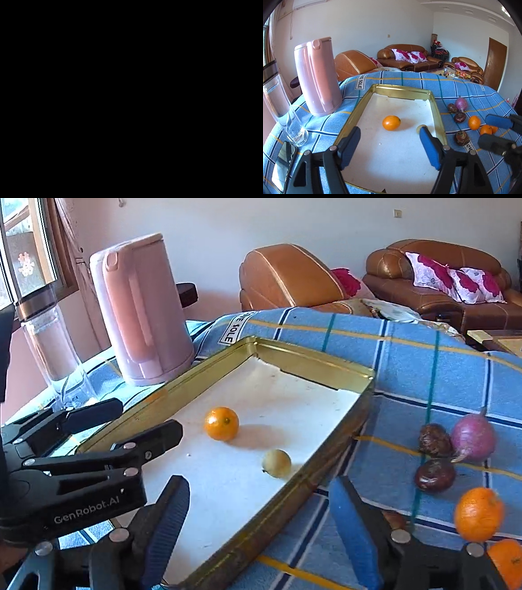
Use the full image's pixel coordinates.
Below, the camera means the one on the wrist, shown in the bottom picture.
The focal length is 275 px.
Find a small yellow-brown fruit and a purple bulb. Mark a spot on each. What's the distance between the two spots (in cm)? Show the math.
Small yellow-brown fruit: pixel (276, 463), depth ≈ 24.1 cm
Purple bulb: pixel (474, 437), depth ≈ 19.9 cm
Gap across the image ≈ 19.0 cm
Depth gap = 24.1 − 19.9 = 4.2 cm
Distance = √(gap across the image² + depth gap²) = √(19.0² + 4.2²) = 19.5 cm
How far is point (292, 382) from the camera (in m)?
0.36
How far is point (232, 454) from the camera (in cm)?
27.3
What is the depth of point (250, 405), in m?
0.33
